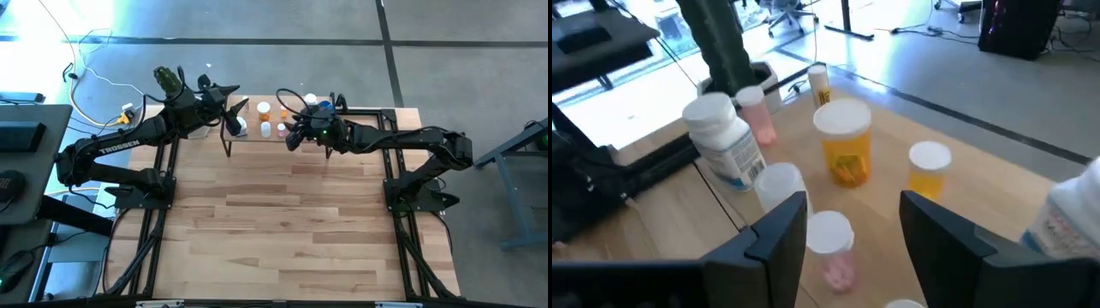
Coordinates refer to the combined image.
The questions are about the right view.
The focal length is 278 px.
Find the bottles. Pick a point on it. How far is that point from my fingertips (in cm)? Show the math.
Where the fingertips would meet: at (857, 201), depth ~ 10.9 cm
Bottles: at (846, 146), depth ~ 21.2 cm
Ahead = object depth - fingertip depth = 21.2 - 10.9 = 10.3 cm
Right of the fingertips ~ 0.2 cm
Down from the fingertips ~ -2.4 cm
Straight-line distance = sqrt(ahead**2 + right**2 + down**2) = sqrt(10.3**2 + 0.2**2 + (-2.4)**2) = 10.6 cm
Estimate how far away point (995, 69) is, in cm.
217.5
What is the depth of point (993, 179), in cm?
23.2
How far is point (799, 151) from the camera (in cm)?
29.8
